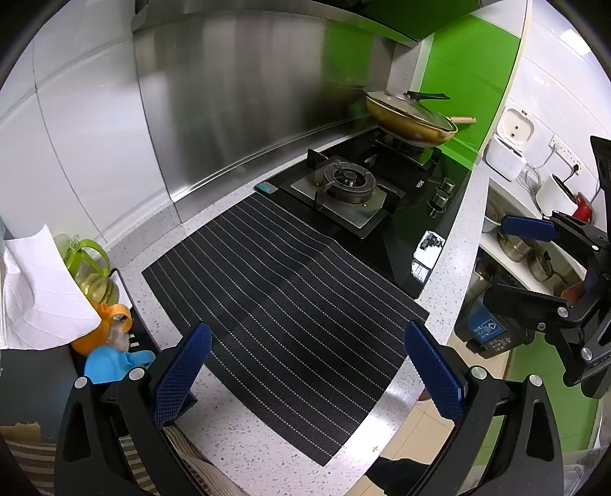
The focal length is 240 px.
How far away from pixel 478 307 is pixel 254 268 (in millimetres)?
1187

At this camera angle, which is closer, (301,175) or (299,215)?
(299,215)

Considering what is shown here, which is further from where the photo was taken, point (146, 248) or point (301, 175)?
point (301, 175)

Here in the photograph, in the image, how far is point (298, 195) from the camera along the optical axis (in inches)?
19.56

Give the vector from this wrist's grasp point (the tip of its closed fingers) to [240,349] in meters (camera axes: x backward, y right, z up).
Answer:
(-0.177, -0.097, -0.095)

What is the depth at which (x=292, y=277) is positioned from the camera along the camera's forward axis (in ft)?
1.263

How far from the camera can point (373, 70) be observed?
60.0 centimetres

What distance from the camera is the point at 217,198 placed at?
1.574ft

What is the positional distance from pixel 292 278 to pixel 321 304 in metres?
0.064

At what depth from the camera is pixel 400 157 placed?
2.214ft

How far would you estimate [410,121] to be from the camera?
1.707 feet

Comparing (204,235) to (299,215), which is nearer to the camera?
(204,235)

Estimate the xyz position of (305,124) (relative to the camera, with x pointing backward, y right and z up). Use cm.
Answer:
(-56.3, -0.7, 36.4)

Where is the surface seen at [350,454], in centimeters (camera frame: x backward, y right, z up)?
(-23.0, 5.7, -26.2)

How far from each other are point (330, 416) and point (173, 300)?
0.300 meters

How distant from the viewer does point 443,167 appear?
68.8 cm

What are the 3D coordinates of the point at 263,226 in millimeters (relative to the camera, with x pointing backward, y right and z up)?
(-448, -86, 63)

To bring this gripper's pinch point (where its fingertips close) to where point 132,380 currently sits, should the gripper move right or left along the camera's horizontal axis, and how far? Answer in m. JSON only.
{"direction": "left", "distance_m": 0.060}

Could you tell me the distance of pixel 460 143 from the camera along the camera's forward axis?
778mm

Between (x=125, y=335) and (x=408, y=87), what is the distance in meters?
1.126

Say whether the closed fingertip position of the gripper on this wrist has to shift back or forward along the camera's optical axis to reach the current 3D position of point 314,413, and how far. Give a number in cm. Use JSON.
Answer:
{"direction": "forward", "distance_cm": 13.4}

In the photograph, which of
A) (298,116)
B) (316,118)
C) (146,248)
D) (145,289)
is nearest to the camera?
(145,289)

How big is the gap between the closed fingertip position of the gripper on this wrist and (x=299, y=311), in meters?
0.228

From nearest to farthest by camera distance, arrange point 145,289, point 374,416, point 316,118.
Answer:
point 374,416 < point 145,289 < point 316,118

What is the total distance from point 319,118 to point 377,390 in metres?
0.666

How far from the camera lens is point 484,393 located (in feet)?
0.169
